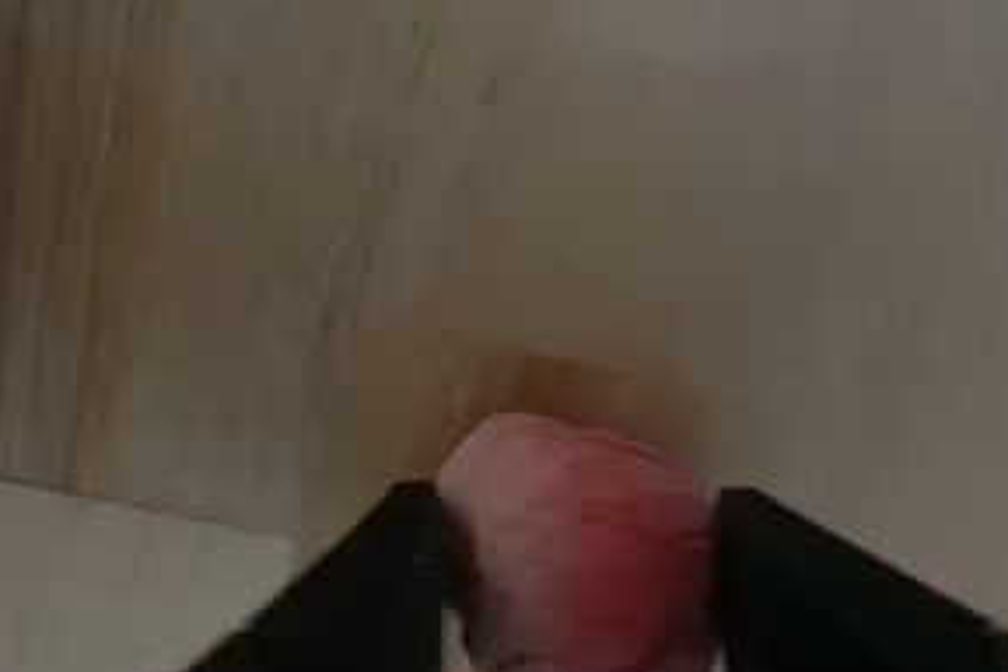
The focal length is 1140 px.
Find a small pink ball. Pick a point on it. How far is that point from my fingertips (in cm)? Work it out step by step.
Where the fingertips would meet: pixel (582, 552), depth ~ 11.0 cm
Small pink ball: pixel (572, 572), depth ~ 9.9 cm
Forward = object depth - fingertip depth = 9.9 - 11.0 = -1.1 cm
Right of the fingertips ~ -0.2 cm
Down from the fingertips ~ 0.0 cm
Distance = sqrt(forward**2 + right**2 + down**2) = sqrt((-1.1)**2 + (-0.2)**2 + 0.0**2) = 1.1 cm
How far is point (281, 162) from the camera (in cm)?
9.9
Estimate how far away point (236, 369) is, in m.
0.106
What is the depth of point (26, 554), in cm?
11.2
